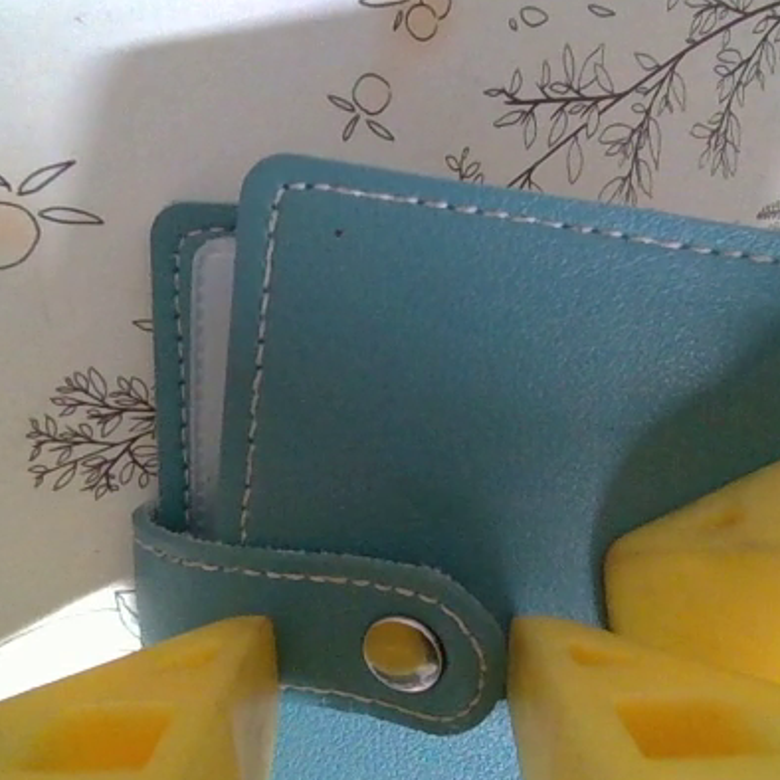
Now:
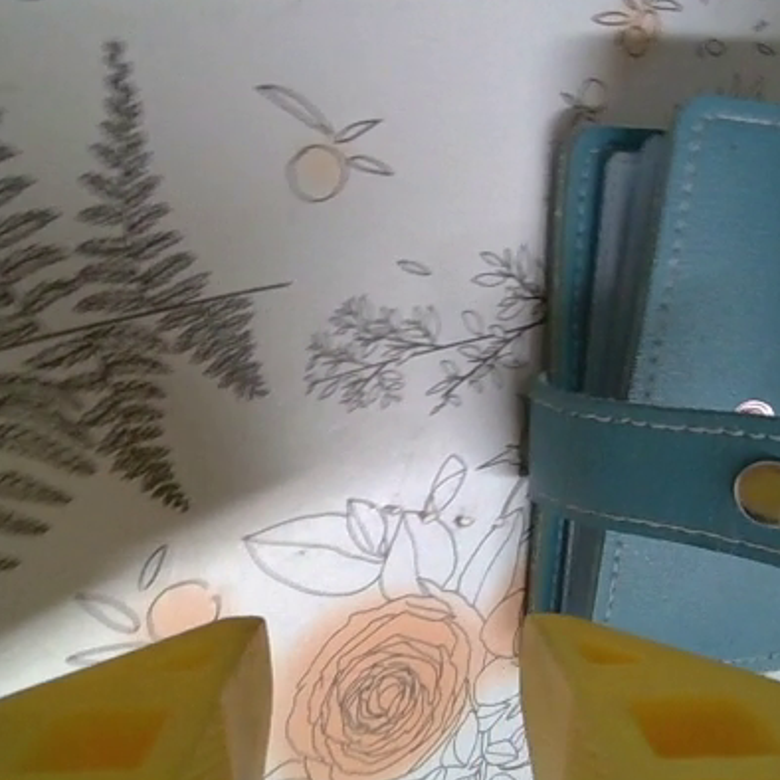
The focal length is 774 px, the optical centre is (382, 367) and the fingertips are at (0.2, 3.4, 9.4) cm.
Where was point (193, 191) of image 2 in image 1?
out of view
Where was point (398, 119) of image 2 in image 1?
[99, 158]
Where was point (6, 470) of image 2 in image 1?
out of view
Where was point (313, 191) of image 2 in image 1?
out of view
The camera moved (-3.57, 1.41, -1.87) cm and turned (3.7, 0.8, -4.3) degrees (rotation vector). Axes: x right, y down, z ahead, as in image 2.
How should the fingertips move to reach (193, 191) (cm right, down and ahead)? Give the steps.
Match in image 1: out of view, so can't triangulate
Depth by eye: about 10.1 cm
Right of the camera = (x - centre x) * depth / focal length = (193 - 382) * 10.1 / 774 = -2.5 cm
Down from the camera = (y - centre y) * depth / focal length = (191 - 367) * 10.1 / 774 = -2.3 cm
Offset = (right, down, depth) - fingertips = (-2.5, -2.3, 10.1) - (0.2, 3.4, 9.4) = (-2.7, -5.7, 0.7) cm
Between the fingers? no
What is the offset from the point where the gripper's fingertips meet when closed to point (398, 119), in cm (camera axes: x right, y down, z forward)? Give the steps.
Match in image 1: (99, 158)
Lens distortion: small
Without the rotation = (99, 158) rotated by (-3.7, -0.8, 4.3) degrees = (106, 189)
Parallax in x = 106 - 398 = -292 px
Pixels from centre = 106 - 382 = -276 px
Depth = (focal length * move right - pixels from centre * move ahead) / parallax = (774 * (-3.57) - (-276) * (-1.87)) / (-292) = (-2763.18 - 516.12) / (-292) = -3279.3 / (-292) = 11.2 cm
Right of the camera = (x - centre x) * depth / focal length = (398 - 382) * 11.2 / 774 = 0.2 cm
Down from the camera = (y - centre y) * depth / focal length = (119 - 367) * 11.2 / 774 = -3.6 cm
Offset = (right, down, depth) - fingertips = (0.2, -3.6, 11.2) - (0.2, 3.4, 9.4) = (0.0, -7.0, 1.8) cm
Between the fingers? no
